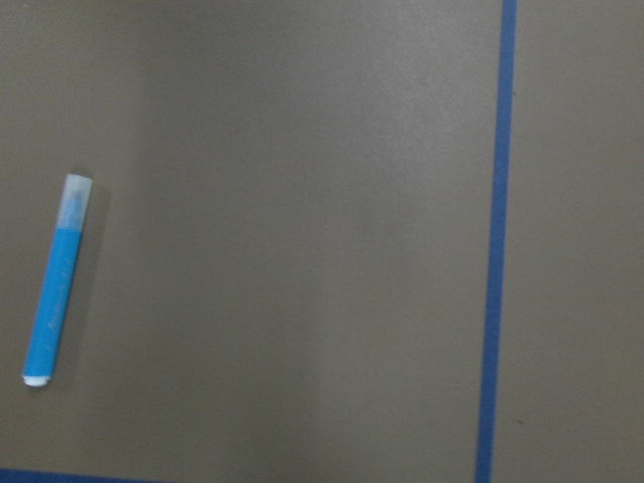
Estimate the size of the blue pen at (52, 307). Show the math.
Real span ~ 13.4 cm
Edge pixels: (35, 385), (81, 176)
Span in the image = sqrt((81 - 35)**2 + (385 - 176)**2) = 214 px
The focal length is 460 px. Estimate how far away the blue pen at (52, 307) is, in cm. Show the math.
Depth = focal length * real span / span in the image = 460 * 13.4 / 214 = 28.8 cm
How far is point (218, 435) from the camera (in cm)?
28.8
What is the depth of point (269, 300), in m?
0.299
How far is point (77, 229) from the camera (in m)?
0.299
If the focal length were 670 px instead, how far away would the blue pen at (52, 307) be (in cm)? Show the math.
Depth = focal length * real span / span in the image = 670 * 13.4 / 214 = 42.0 cm
